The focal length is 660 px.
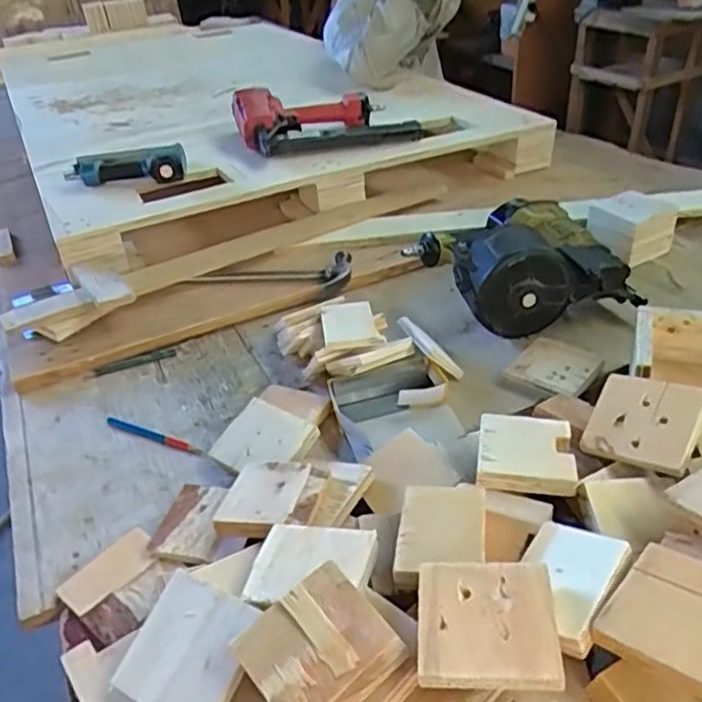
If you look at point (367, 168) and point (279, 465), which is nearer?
point (279, 465)

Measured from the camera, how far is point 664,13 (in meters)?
2.163

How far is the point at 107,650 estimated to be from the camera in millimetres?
510

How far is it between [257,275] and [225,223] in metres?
0.153

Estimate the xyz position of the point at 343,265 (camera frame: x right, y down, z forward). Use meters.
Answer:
(-0.011, -0.125, 0.960)

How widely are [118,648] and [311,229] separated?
694 millimetres

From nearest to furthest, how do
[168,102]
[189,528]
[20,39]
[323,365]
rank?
[189,528], [323,365], [168,102], [20,39]

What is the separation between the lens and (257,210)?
42.43 inches

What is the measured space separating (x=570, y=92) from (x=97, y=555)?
8.005 feet

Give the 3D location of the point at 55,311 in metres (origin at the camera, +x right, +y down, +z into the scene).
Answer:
(-0.387, -0.052, 0.864)

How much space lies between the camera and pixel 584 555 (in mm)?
489

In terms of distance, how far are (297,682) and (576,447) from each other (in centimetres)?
33.4

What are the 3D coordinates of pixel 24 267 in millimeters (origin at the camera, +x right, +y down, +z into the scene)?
(-503, -129, 1014)

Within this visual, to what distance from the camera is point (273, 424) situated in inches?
26.86

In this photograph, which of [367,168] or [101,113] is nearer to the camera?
[367,168]

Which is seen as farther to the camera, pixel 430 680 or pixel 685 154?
pixel 685 154

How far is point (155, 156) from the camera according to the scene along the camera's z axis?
1.060 meters

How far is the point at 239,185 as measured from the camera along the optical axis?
3.398ft

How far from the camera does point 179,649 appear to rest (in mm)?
468

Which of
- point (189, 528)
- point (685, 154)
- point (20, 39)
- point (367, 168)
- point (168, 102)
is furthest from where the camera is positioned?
point (685, 154)

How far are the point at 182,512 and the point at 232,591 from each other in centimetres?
14.7

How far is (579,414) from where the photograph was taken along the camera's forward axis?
664 millimetres

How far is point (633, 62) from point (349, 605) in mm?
2419
